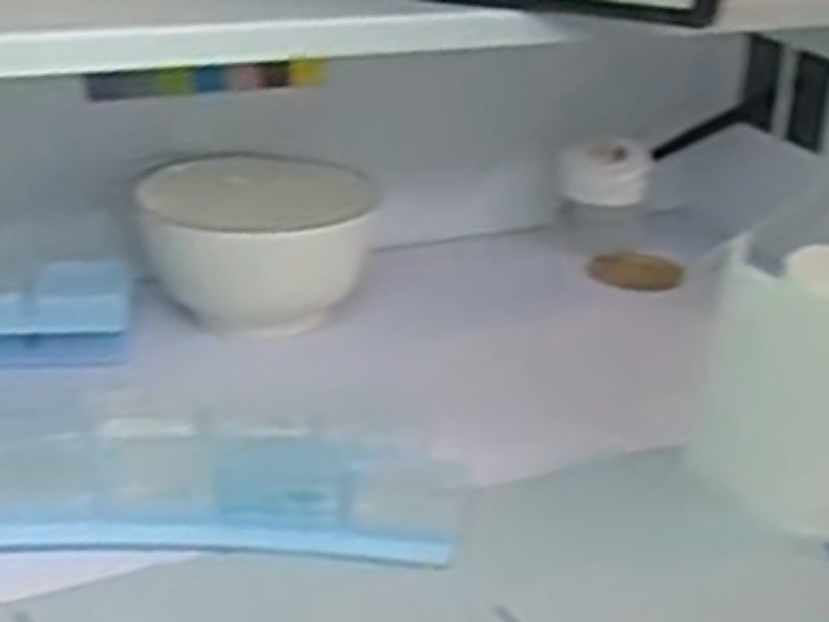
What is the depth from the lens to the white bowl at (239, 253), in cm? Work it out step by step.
Opposite edges: (134, 220), (376, 220)
Real span parallel to the image plane ≈ 12.2 cm
Span in the image = 376 − 134 = 242 px
Focal length ≈ 1400 px
Distance = focal length × real span ÷ span in the image = 1400 × 12.2 ÷ 242 = 70.6 cm
